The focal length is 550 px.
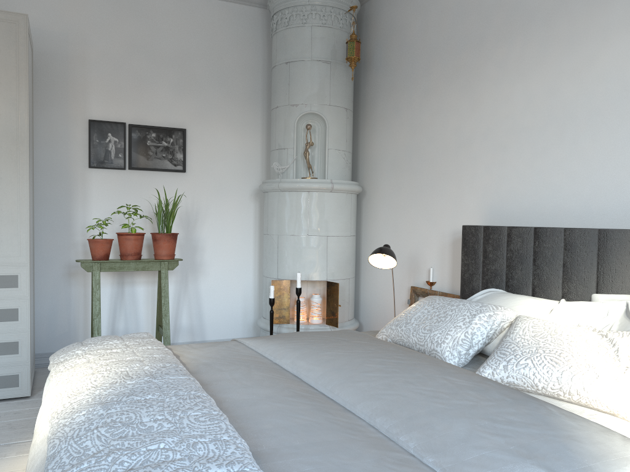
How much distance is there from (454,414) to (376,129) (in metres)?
3.04

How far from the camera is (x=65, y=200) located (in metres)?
3.85

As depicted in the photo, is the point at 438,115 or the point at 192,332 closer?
the point at 438,115

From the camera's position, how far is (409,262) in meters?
3.71

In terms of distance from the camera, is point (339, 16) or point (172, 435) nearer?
point (172, 435)

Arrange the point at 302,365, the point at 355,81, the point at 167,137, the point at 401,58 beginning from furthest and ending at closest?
the point at 355,81, the point at 167,137, the point at 401,58, the point at 302,365

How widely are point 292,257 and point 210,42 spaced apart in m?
1.82

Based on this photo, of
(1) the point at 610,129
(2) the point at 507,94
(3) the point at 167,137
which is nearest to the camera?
(1) the point at 610,129

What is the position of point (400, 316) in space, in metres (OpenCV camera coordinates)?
(0.36, 0.30, 2.32)

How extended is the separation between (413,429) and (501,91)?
7.28 ft

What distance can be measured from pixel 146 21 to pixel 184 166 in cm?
109

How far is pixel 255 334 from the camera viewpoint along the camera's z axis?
177 inches

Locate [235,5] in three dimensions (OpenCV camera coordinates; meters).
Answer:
(-0.63, -1.89, 4.28)

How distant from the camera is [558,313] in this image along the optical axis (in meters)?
2.04

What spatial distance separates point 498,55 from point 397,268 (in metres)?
1.54

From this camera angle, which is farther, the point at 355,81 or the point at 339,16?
the point at 355,81

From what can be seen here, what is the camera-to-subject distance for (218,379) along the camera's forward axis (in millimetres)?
1690

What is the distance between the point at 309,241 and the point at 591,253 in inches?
77.8

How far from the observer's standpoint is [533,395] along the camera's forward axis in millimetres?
1693

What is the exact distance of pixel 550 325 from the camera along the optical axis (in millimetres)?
1838

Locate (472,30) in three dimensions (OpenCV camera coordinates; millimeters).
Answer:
(904, -1242, 3138)

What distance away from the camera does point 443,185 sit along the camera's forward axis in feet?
11.1

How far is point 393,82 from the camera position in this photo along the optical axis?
3.88 metres
